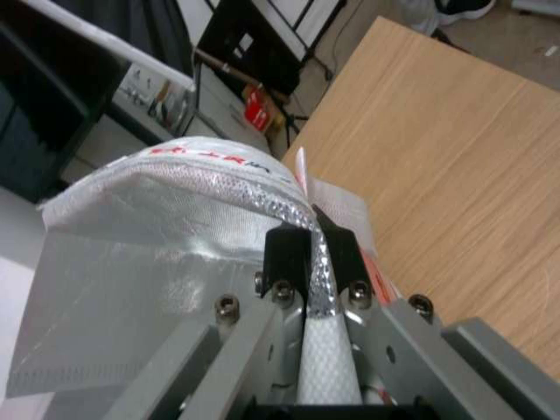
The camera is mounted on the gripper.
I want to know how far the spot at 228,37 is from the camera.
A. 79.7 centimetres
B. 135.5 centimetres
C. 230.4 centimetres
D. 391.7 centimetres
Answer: C. 230.4 centimetres
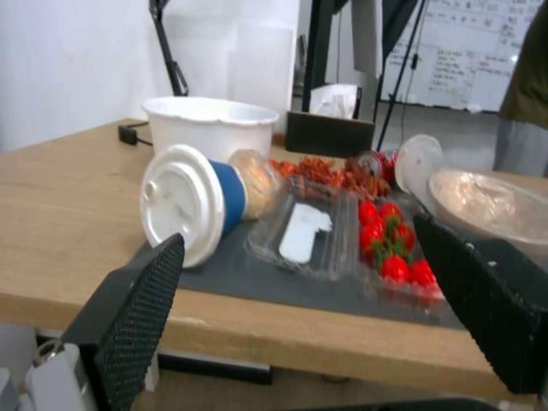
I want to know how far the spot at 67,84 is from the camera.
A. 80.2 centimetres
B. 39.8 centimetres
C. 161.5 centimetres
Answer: A. 80.2 centimetres
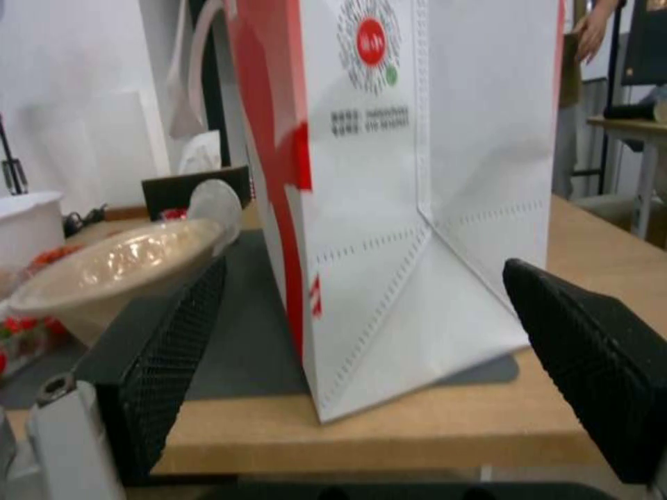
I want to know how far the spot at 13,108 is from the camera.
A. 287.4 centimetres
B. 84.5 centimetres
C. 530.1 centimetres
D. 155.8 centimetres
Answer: B. 84.5 centimetres
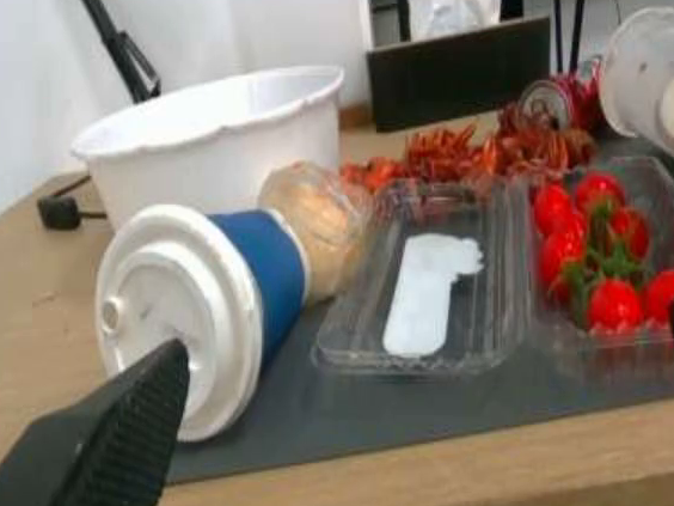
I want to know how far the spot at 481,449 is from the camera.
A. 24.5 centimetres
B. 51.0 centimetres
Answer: A. 24.5 centimetres
